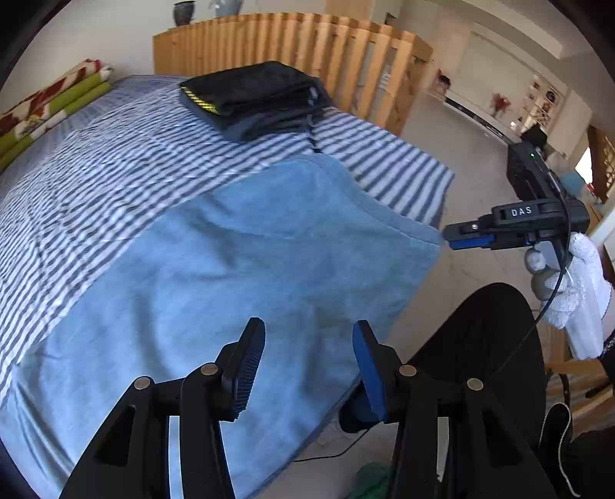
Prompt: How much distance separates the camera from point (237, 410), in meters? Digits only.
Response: 0.066

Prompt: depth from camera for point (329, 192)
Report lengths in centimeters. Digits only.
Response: 30.2

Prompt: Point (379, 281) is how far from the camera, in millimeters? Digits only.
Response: 246

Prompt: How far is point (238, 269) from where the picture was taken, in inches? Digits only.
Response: 9.1

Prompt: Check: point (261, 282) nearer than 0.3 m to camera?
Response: yes

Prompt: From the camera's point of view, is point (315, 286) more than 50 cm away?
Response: no

